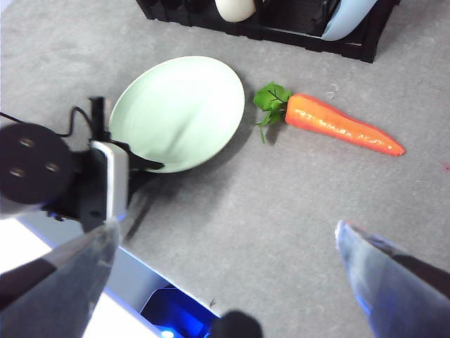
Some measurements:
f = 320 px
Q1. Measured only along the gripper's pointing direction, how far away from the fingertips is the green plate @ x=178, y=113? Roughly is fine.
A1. 35 centimetres.

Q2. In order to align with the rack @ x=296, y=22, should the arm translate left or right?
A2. Right.

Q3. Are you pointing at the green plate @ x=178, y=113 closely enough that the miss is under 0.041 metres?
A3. No.

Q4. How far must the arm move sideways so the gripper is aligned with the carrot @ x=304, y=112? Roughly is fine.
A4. Right: 9 centimetres.

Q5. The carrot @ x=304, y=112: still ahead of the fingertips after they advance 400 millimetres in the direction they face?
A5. No.

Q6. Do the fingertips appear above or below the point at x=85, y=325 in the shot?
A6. Above.

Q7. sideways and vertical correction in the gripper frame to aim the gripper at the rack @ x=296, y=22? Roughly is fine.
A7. Right: 10 centimetres, then up: 10 centimetres.

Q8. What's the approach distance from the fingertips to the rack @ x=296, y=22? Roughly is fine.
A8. 40 centimetres.

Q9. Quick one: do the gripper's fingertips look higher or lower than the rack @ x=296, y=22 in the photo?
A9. Lower.

